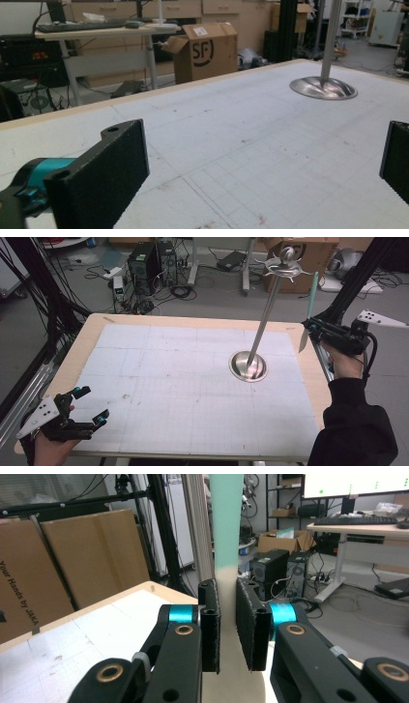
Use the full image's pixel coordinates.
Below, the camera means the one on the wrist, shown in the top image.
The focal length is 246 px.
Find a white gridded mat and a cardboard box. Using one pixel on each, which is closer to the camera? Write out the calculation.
White gridded mat: at (254, 167), depth: about 29.6 cm
Cardboard box: at (205, 51), depth: about 187.4 cm
Comparison: 29.6 < 187.4
Closer: white gridded mat
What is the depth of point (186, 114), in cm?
42.9
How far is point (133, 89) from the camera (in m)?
2.180
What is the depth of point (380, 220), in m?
0.227
